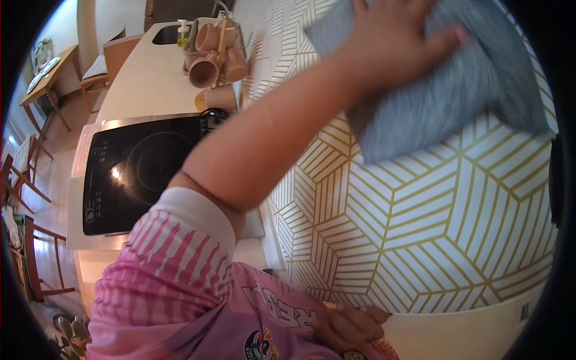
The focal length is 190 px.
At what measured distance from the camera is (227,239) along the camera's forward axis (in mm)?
169

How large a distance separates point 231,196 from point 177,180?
72 millimetres

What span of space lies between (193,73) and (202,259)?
50.6 cm

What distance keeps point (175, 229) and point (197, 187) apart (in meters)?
0.06

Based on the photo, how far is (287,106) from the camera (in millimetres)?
143

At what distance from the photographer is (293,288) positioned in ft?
0.92

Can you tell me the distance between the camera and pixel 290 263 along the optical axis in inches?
14.72

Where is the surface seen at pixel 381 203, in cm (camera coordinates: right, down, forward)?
(10.2, 2.4, 17.0)

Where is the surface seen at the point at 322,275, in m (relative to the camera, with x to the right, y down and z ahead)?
(0.065, 0.156, 0.269)

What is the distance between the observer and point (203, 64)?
1.345 feet

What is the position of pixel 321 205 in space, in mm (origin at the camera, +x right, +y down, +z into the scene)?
(56, 37, 264)

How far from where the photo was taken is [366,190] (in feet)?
0.62

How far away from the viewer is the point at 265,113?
0.482ft

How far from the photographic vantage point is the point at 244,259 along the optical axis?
454 mm

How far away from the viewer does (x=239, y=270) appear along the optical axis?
0.25 meters
